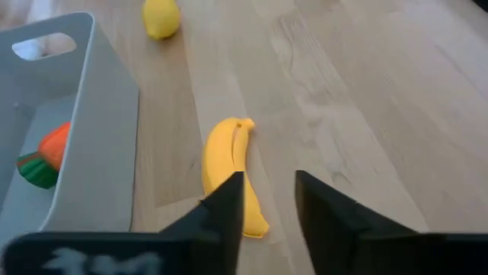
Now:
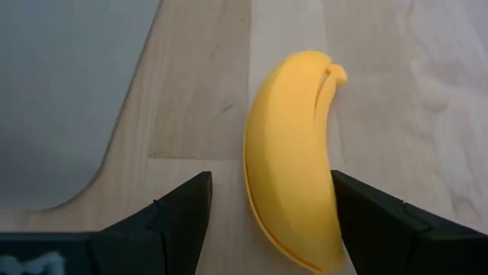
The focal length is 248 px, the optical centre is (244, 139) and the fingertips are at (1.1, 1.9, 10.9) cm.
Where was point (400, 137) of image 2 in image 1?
[296, 148]
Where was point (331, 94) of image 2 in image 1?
[244, 137]
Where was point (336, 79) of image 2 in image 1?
[247, 127]
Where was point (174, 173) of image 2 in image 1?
[173, 212]
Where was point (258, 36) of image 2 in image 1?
[200, 110]
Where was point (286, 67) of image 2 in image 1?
[212, 134]
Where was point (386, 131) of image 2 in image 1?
[287, 147]
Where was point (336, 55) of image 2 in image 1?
[250, 107]
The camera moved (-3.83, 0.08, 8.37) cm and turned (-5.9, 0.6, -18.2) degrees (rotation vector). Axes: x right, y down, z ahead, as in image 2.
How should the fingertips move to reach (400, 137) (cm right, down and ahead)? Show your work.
In image 1: (296, 148)
Lens distortion: small
Without the rotation = (296, 148) rotated by (5.9, -0.6, 18.2) degrees = (292, 138)
Shift in x = 292 − 400 = -108 px
Pixels from centre = 292 − 244 = 48 px
Depth = (focal length × move right − pixels from centre × move ahead) ÷ shift = (248 × (-3.83) − 48 × 8.37) ÷ (-108) = (-949.84 − 401.76) ÷ (-108) = -1351.6 ÷ (-108) = 12.5 cm
Right of the camera = (x − centre x) × depth ÷ focal length = (400 − 244) × 12.5 ÷ 248 = 7.9 cm
Down from the camera = (y − centre y) × depth ÷ focal length = (137 − 139) × 12.5 ÷ 248 = -0.1 cm
From the fingertips = (right, down, depth) − fingertips = (7.9, -0.1, 12.5) − (1.1, 1.9, 10.9) = (6.8, -2.0, 1.6) cm
Would the fingertips close on that exact spot? no
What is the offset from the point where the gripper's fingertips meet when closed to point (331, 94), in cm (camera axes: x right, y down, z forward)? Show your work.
In image 1: (244, 137)
Lens distortion: small
Without the rotation = (244, 137) rotated by (5.9, -0.6, 18.2) degrees = (246, 111)
Shift in x = 246 − 331 = -85 px
Pixels from centre = 246 − 244 = 2 px
Depth = (focal length × move right − pixels from centre × move ahead) ÷ shift = (248 × (-3.83) − 2 × 8.37) ÷ (-85) = (-949.84 − 16.74) ÷ (-85) = -966.58 ÷ (-85) = 11.4 cm
Right of the camera = (x − centre x) × depth ÷ focal length = (331 − 244) × 11.4 ÷ 248 = 4.0 cm
Down from the camera = (y − centre y) × depth ÷ focal length = (94 − 139) × 11.4 ÷ 248 = -2.1 cm
From the fingertips = (right, down, depth) − fingertips = (4.0, -2.1, 11.4) − (1.1, 1.9, 10.9) = (2.9, -4.0, 0.5) cm
Would the fingertips close on that exact spot? no
